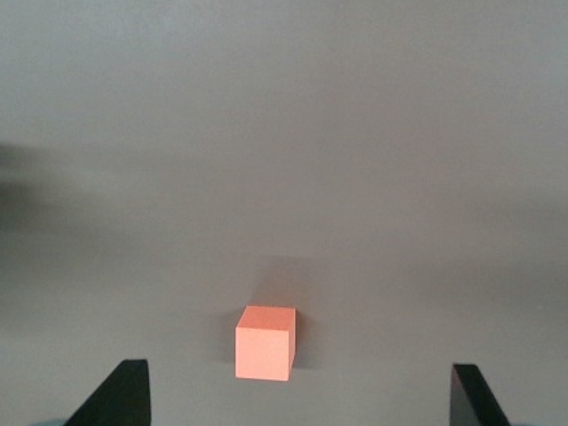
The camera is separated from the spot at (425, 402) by 25.5 in.
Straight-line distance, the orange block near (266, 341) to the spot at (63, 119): 13.6 in.
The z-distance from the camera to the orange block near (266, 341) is 23.2 in.
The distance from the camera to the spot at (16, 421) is 29.0 in.
